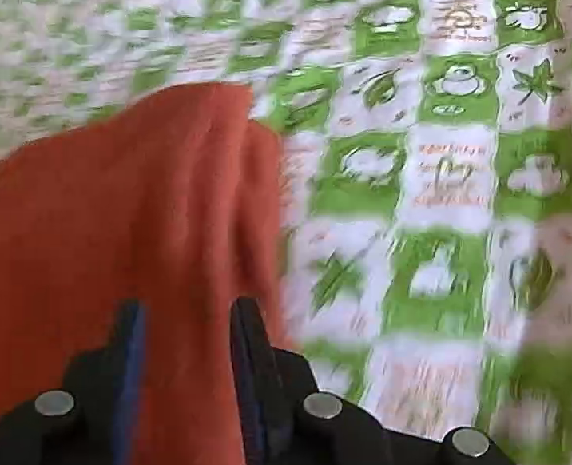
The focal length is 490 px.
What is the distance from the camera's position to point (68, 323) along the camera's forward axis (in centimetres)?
17.2

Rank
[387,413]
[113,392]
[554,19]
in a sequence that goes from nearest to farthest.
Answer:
1. [113,392]
2. [387,413]
3. [554,19]

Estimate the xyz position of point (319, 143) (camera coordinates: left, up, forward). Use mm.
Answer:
(-16, 41, 227)

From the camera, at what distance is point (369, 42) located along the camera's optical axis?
0.244 meters

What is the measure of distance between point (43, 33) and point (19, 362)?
1.237 feet

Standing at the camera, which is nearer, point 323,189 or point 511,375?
point 511,375

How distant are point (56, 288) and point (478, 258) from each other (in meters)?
0.166

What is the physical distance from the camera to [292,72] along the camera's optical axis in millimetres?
255

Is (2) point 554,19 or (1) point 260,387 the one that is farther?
(2) point 554,19

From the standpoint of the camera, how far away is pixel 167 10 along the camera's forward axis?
13.18 inches

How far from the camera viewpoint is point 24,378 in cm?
16.5

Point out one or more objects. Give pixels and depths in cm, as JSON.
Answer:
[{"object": "orange cloth", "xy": [110, 219], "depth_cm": 18.5}]

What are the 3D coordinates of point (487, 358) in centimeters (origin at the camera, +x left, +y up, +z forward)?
(-7.2, -4.4, 15.9)

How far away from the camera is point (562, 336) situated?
0.482 feet

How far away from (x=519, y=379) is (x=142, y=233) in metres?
0.142

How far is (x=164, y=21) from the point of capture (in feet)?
1.098

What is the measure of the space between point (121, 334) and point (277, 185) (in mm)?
114

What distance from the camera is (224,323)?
147 millimetres
